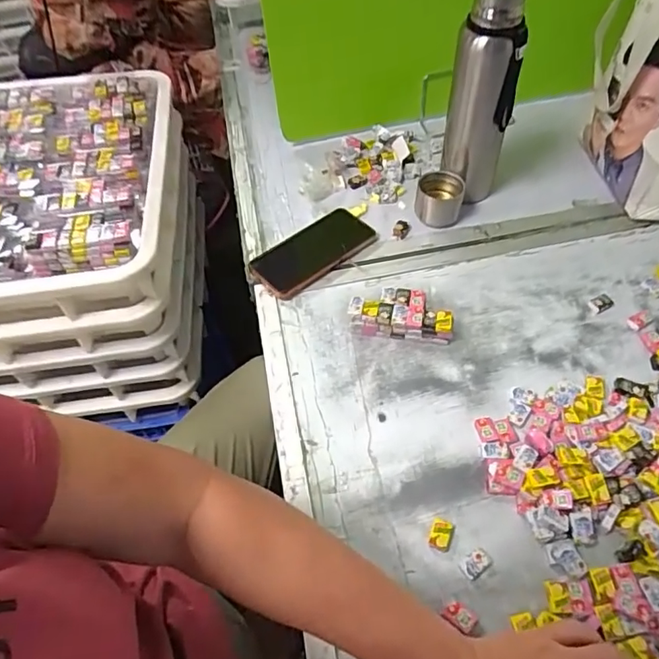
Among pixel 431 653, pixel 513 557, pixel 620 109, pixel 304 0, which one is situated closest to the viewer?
pixel 431 653

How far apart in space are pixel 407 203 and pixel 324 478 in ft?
1.344

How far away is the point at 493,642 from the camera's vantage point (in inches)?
15.05

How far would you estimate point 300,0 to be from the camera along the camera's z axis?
503 mm

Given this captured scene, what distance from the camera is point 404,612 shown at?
351mm

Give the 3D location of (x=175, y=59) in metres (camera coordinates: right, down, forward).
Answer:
(-0.313, -0.549, 1.072)

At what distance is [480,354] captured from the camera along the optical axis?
58.2cm

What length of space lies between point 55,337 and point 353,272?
377 millimetres

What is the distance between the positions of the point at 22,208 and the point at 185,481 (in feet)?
1.643

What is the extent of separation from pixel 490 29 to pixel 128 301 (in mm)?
512

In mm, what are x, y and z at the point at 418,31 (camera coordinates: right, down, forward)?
(111, -368, 647)

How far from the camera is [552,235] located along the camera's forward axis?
688 mm

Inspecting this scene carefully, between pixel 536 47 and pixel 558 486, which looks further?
pixel 536 47

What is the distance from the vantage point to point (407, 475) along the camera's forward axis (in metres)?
0.506

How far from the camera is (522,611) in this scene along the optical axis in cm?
42.0

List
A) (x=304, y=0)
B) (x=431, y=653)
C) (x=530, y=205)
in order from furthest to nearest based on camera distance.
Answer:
(x=530, y=205) > (x=304, y=0) > (x=431, y=653)

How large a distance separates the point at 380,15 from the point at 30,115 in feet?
1.754

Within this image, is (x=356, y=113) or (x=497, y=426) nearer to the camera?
(x=497, y=426)

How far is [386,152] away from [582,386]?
0.448 metres

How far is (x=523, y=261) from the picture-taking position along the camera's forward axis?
0.665 metres

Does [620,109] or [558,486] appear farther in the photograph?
[620,109]

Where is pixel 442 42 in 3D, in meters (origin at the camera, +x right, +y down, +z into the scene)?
(0.151, -0.382, 0.697)

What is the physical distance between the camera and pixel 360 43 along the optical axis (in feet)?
2.096
